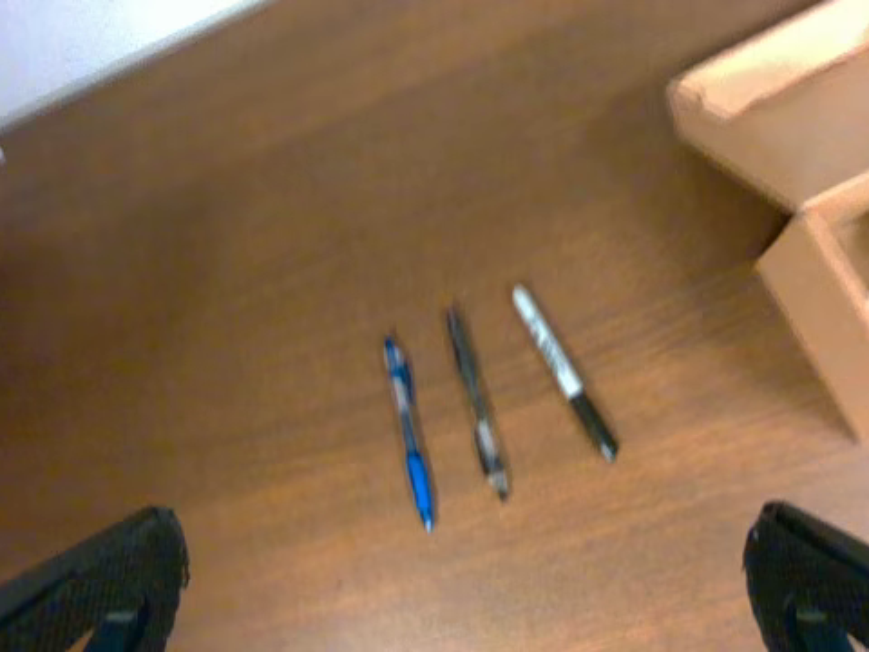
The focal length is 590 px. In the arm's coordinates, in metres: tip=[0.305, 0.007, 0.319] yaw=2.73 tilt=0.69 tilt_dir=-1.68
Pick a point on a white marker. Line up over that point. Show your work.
White marker: at (565, 373)
Where the gripper would land: (581, 464)
Error right in the image: about -0.008 m
Error up in the image: about 0.062 m
Image right, in the arm's axes = (cos(yaw), sin(yaw)) = (cos(2.73), sin(2.73)) = (-0.916, 0.400)
Image up, in the arm's axes = (-sin(yaw), cos(yaw)) = (-0.400, -0.916)
Move = error right * image right + error up * image up = -0.008 * (-0.916, 0.400) + 0.062 * (-0.400, -0.916) = (-0.017, -0.060) m
Goal = tip + move = (0.305, 0.007) + (-0.017, -0.060) = (0.288, -0.053) m
Distance to move = sqrt((-0.017)^2 + (-0.060)^2) = 0.062 m
Lined up to begin with (within 0.02 m)? 0.062 >= 0.02, so no
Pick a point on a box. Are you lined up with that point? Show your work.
Box: at (859, 105)
Where the gripper would land: (581, 464)
Error right in the image: about 0.171 m
Error up in the image: about 0.209 m
Image right, in the arm's axes = (cos(yaw), sin(yaw)) = (cos(2.73), sin(2.73)) = (-0.916, 0.400)
Image up, in the arm's axes = (-sin(yaw), cos(yaw)) = (-0.400, -0.916)
Move = error right * image right + error up * image up = 0.171 * (-0.916, 0.400) + 0.209 * (-0.400, -0.916) = (-0.240, -0.123) m
Goal = tip + move = (0.305, 0.007) + (-0.240, -0.123) = (0.065, -0.116) m
Distance to move = sqrt((-0.240)^2 + (-0.123)^2) = 0.270 m
Lined up (within 0.02 m)? 0.270 >= 0.02, so no
